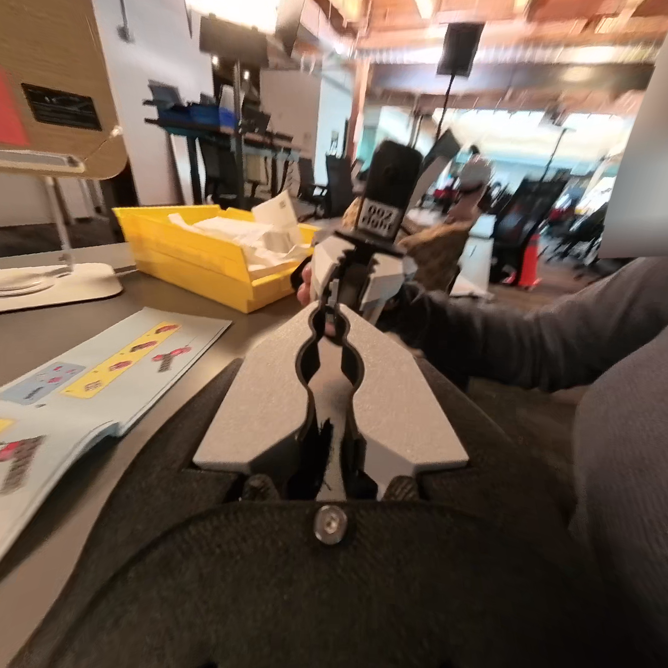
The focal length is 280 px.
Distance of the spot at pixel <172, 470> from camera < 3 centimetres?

No.

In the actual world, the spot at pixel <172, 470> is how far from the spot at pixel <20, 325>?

Approximately 41.6 centimetres.

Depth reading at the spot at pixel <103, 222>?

Approximately 341.6 centimetres.

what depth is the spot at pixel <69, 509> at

Approximately 17.1 centimetres.

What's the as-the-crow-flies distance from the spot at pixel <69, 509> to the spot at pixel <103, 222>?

Approximately 443.9 centimetres.

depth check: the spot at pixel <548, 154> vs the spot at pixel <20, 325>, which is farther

The spot at pixel <548, 154>.

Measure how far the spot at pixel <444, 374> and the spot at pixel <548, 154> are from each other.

Approximately 672.5 centimetres.

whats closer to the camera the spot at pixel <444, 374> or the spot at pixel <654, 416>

The spot at pixel <654, 416>.

